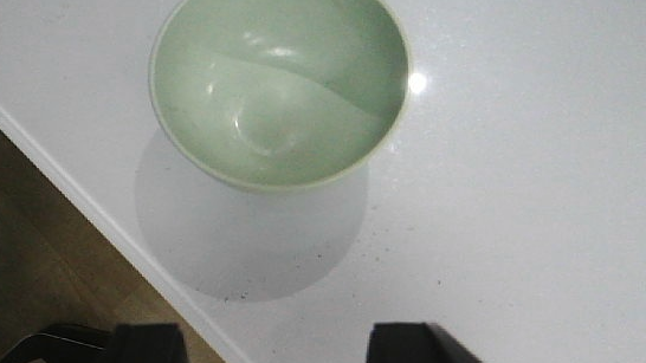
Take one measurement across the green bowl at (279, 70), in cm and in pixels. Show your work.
Actual span: about 12.8 cm
Edges: (150, 76), (406, 76)
Span in pixels = 406 - 150 = 256 px
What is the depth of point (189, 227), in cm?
33.7
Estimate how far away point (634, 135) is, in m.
0.348
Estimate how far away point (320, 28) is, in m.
0.335
